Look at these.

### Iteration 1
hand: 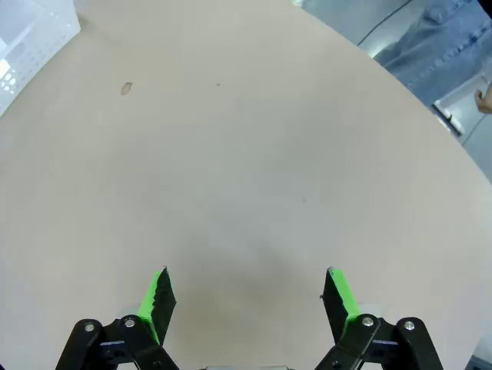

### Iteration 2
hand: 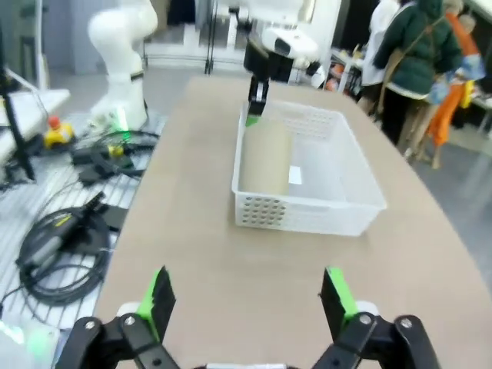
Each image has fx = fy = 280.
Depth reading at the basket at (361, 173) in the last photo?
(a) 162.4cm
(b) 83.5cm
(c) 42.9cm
c

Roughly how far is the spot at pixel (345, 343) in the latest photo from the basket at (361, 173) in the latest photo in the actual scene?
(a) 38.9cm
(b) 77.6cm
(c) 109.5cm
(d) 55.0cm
a

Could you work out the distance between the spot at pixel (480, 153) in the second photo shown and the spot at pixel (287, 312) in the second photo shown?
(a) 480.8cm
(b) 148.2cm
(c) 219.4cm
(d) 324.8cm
a

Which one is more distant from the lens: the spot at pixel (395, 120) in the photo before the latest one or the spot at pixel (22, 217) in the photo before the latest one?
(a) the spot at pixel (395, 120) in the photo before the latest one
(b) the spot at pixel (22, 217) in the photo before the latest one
a

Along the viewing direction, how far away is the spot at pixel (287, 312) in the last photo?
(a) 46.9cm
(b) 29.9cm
b

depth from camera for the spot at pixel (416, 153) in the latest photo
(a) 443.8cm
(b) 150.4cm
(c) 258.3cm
c

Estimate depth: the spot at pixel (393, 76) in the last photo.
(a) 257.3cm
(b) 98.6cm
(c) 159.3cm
c

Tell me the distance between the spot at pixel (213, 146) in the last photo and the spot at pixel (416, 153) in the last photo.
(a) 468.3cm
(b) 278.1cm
b

